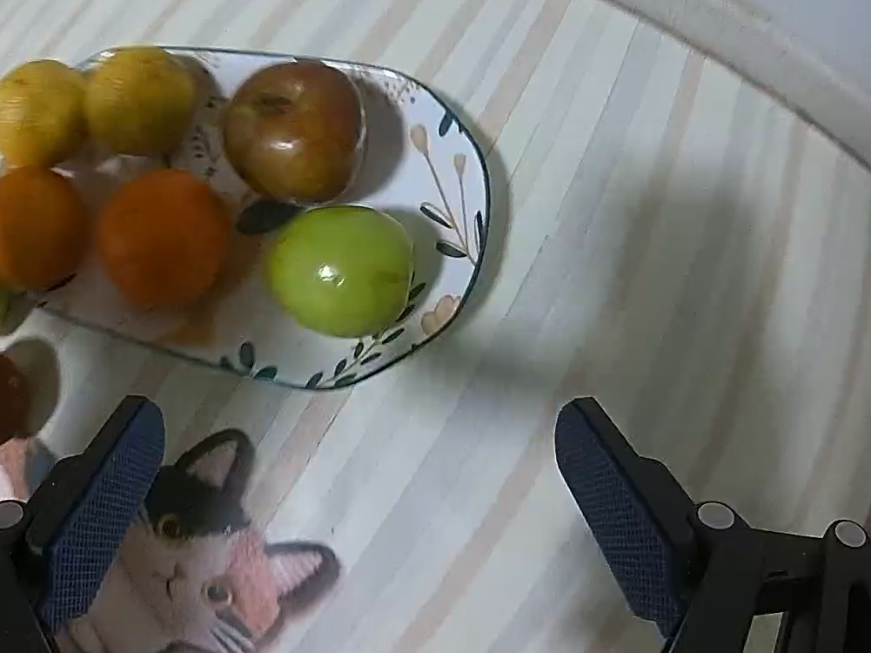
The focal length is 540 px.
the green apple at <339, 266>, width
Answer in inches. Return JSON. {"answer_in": 2.2}
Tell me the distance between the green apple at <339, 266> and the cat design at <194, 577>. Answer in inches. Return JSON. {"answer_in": 6.6}
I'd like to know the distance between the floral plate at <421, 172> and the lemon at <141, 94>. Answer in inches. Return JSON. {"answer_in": 5.5}
